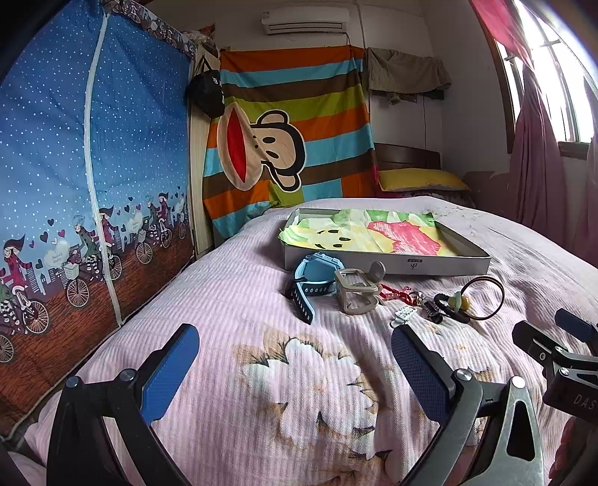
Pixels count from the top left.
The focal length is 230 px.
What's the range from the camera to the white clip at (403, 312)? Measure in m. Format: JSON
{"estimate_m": 0.206}
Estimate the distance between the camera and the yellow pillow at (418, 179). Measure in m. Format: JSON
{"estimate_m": 1.296}
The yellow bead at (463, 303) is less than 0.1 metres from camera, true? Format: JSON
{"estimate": false}
